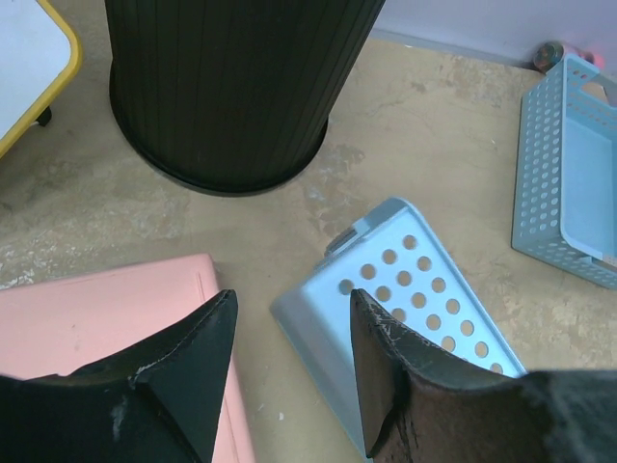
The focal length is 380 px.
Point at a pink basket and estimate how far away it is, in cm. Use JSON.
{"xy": [61, 325], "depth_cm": 25.1}
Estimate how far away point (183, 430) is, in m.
0.08
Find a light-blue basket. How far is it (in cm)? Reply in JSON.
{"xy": [549, 190], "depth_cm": 46.0}
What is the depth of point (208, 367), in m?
0.11
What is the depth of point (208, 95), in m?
0.26
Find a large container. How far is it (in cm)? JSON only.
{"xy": [226, 87], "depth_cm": 25.2}
